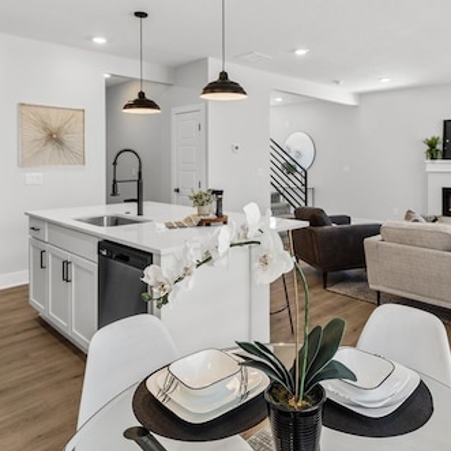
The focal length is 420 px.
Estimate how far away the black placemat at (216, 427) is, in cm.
104.8
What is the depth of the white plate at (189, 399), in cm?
110.4
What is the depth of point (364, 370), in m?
1.264
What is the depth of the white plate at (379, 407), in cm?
111.7
